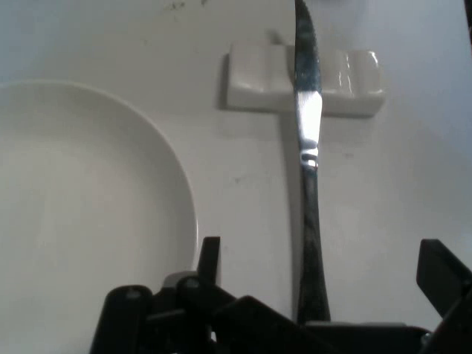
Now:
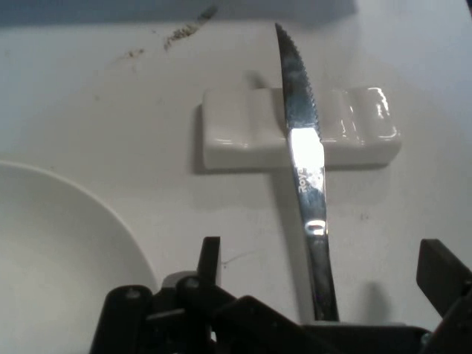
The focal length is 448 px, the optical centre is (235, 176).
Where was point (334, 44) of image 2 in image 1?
[342, 12]
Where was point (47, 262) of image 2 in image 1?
[106, 164]
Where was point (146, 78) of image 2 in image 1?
[184, 27]
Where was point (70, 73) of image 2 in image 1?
[124, 18]
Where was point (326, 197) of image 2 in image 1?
[321, 138]
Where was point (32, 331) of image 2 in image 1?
[95, 211]
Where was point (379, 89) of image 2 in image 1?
[373, 53]
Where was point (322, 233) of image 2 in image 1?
[313, 164]
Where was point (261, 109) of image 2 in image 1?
[276, 61]
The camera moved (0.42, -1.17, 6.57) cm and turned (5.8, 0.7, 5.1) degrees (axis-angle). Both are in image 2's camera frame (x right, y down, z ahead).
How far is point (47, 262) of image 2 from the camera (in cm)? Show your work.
Match in image 1: (106, 164)
Lens distortion: small
Without the rotation = (106, 164) rotated by (-5.8, -0.7, -5.1) degrees = (101, 221)
Disparity in x = 101 - 47 = 54 px
Pixels from centre = 101 - 235 = -134 px
Depth = (focal length × move right - pixels from centre × move ahead) / disparity = (448 × 0.42 - (-134) × 6.57) / 54 = (188.16 - (-880.38)) / 54 = 1068.54 / 54 = 19.8 cm
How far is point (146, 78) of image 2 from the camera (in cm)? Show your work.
Match in image 1: (184, 27)
Lens distortion: small
Without the rotation = (184, 27) rotated by (-5.8, -0.7, -5.1) degrees = (169, 81)
Disparity in x = 169 - 146 = 23 px
Pixels from centre = 169 - 235 = -66 px
Depth = (focal length × move right - pixels from centre × move ahead) / disparity = (448 × 0.42 - (-66) × 6.57) / 23 = (188.16 - (-433.62)) / 23 = 621.78 / 23 = 27.0 cm
